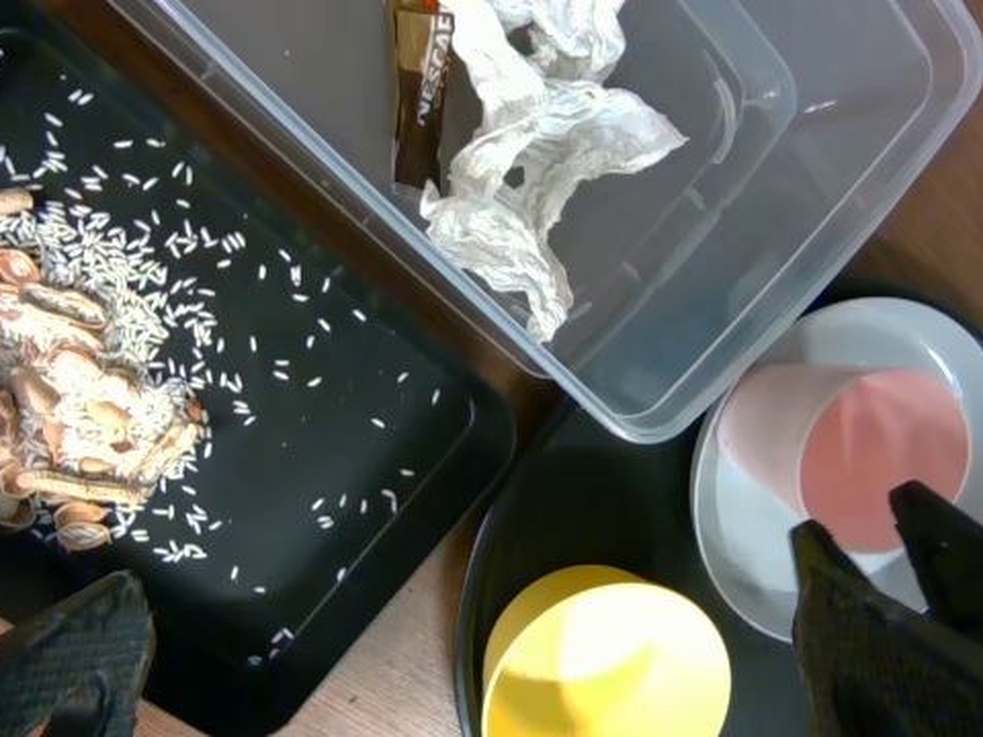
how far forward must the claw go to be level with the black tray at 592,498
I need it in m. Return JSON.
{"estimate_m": 0.201}
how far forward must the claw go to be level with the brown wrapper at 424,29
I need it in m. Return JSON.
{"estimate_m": 0.208}
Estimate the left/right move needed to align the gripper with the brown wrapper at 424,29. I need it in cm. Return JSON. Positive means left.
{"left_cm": 2.1}
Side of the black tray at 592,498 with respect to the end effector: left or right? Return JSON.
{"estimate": "right"}
